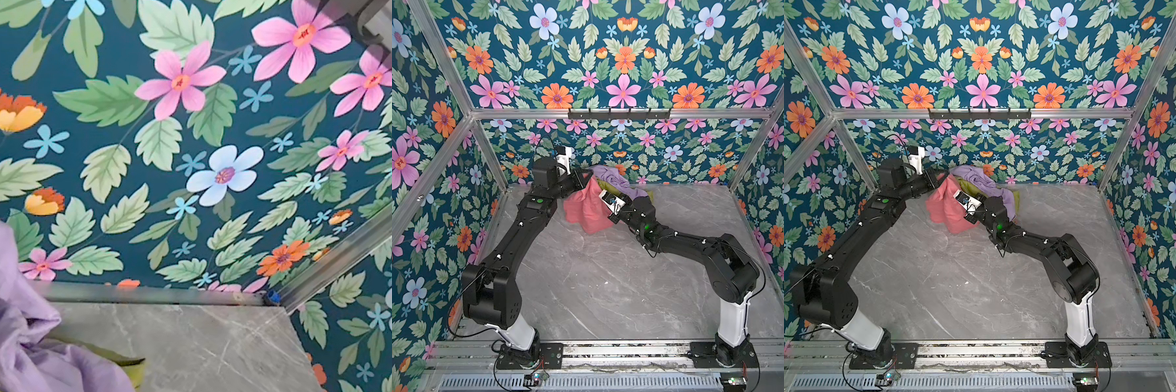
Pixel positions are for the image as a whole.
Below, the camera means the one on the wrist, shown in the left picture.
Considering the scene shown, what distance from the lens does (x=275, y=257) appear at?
78.9cm

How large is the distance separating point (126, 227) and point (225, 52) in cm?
21.4

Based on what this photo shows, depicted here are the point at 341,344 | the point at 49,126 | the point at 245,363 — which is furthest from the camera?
the point at 341,344

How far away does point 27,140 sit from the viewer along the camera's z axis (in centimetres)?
43.4

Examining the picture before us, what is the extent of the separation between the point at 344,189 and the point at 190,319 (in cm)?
26.0

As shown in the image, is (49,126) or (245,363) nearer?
(49,126)

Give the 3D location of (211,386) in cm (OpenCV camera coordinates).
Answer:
(1.9, 21.9, 63.0)

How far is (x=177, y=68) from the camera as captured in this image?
1.448 feet

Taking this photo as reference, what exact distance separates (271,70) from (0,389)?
1.101 feet

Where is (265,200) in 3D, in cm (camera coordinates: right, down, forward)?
(8.5, 0.8, 65.3)

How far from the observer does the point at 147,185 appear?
0.539 metres

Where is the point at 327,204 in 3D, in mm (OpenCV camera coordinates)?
(181, 14, 729)

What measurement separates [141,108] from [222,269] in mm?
339

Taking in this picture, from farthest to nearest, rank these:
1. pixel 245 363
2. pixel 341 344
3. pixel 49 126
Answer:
1. pixel 341 344
2. pixel 245 363
3. pixel 49 126

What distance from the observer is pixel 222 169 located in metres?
0.567

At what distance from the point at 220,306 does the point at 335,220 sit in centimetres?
20.5

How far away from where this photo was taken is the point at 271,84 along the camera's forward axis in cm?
49.6

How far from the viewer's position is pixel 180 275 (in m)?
0.704

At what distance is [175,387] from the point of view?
588 millimetres

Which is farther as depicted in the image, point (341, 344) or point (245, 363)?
point (341, 344)

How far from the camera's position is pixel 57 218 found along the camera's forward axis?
0.519 metres

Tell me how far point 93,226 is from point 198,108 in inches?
6.27
